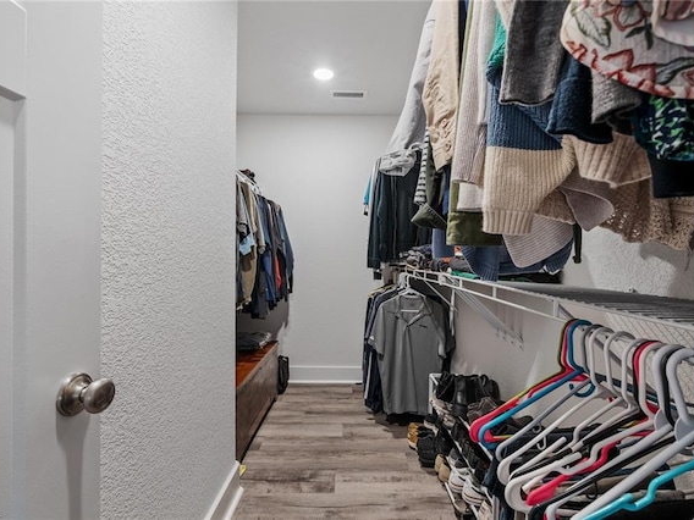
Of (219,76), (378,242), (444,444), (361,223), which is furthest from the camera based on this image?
(361,223)

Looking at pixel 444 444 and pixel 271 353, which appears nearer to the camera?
pixel 444 444

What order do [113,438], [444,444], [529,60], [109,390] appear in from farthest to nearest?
[444,444]
[113,438]
[109,390]
[529,60]

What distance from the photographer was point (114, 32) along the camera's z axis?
80cm

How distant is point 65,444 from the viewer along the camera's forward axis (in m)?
0.53

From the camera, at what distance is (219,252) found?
4.73 feet

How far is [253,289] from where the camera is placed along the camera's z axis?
2391 mm

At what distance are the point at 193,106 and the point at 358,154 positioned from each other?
2301 mm

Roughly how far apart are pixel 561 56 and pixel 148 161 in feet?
2.95

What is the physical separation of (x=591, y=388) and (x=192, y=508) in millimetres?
1246

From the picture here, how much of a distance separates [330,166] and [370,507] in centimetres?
263

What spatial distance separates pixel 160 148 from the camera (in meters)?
0.99

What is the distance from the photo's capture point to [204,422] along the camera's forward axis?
4.28 feet

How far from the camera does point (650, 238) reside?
2.20ft

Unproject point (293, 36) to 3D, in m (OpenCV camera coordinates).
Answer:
(-0.32, -1.33, 2.19)

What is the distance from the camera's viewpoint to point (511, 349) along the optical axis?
67.4 inches

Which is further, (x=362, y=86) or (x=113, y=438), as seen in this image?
(x=362, y=86)

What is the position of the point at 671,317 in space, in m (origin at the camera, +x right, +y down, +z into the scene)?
(0.47, 0.08, 0.53)

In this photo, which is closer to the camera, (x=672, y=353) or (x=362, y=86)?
(x=672, y=353)

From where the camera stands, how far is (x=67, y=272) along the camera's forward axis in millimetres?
543

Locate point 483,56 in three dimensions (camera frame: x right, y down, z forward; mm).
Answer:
(229, -342, 618)

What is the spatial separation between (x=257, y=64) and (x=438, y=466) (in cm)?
267

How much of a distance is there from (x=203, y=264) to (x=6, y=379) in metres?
0.85
